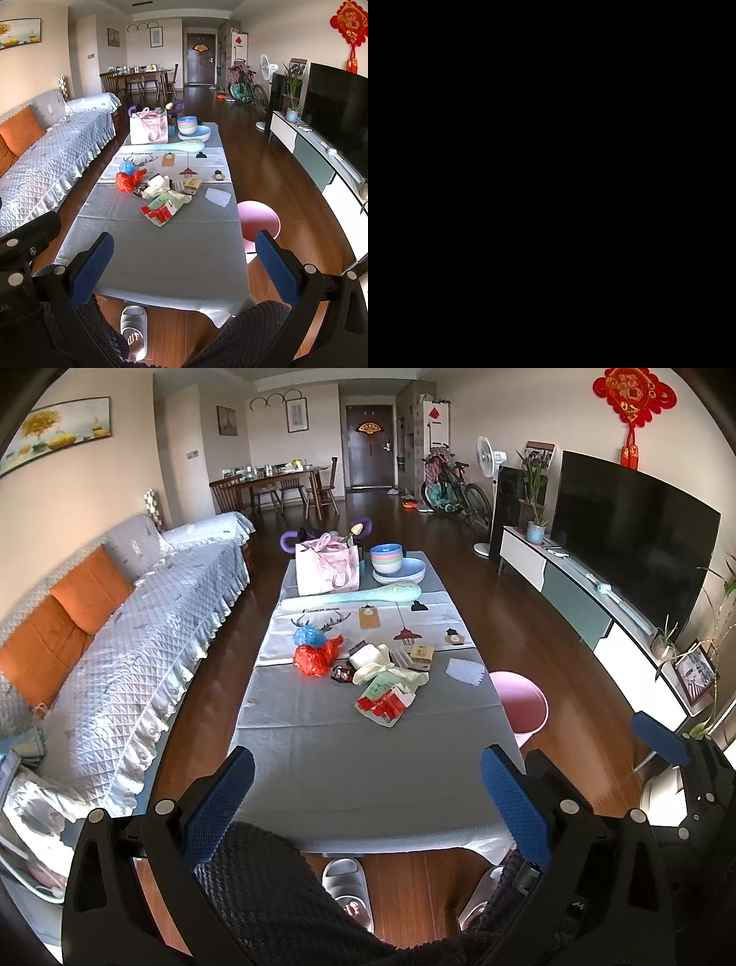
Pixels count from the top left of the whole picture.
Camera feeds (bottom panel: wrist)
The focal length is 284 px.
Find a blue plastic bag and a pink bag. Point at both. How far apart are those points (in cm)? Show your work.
Blue plastic bag: pixel (311, 636), depth ≈ 69.5 cm
Pink bag: pixel (328, 570), depth ≈ 82.1 cm
Offset in the image plane ≈ 21.7 cm
Depth offset = 82.1 − 69.5 = 12.6 cm
Straight-line distance = √(offset in the image plane² + depth offset²) = √(21.7² + 12.6²) = 25.1 cm
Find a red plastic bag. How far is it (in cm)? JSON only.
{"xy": [318, 658], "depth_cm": 63.3}
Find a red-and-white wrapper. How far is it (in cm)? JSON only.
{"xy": [384, 707], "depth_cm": 56.7}
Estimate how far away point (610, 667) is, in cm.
93.1
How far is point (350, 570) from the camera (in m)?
0.849
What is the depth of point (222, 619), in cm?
148.8
